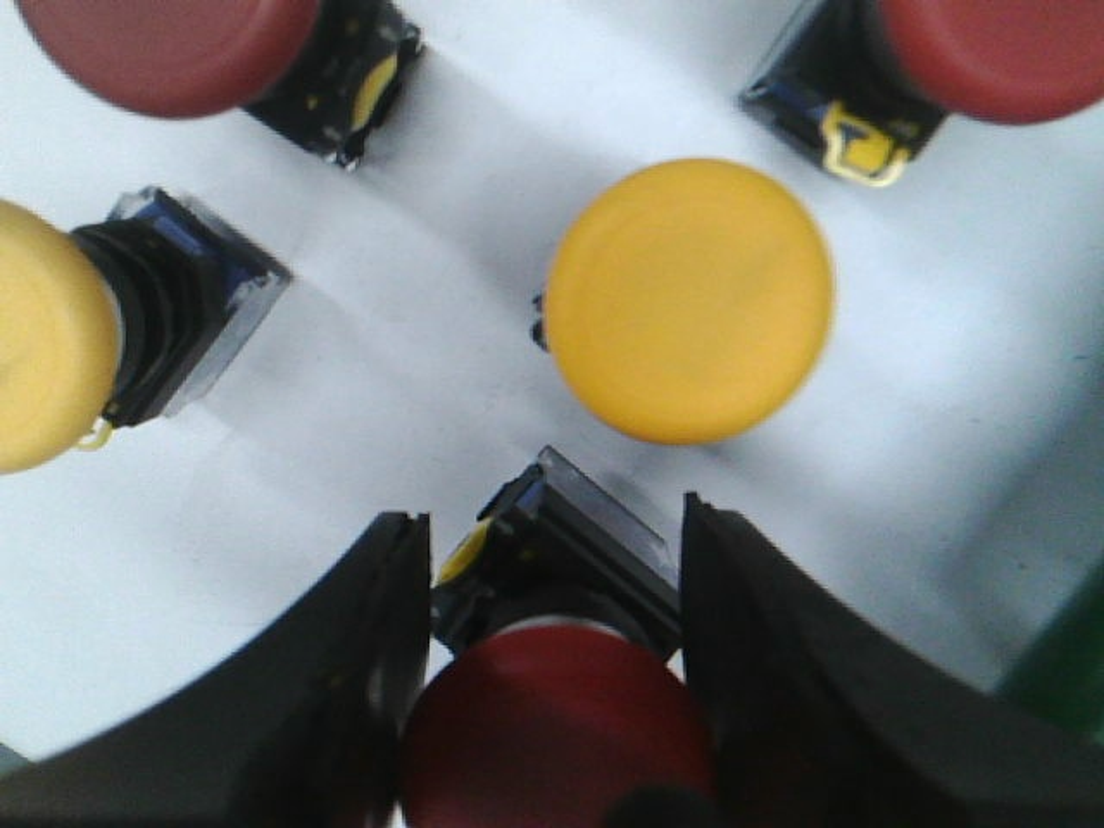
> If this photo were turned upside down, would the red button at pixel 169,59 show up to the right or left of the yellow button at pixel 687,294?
right
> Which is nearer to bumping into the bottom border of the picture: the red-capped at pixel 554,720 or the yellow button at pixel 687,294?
the red-capped
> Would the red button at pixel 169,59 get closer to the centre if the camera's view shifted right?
no
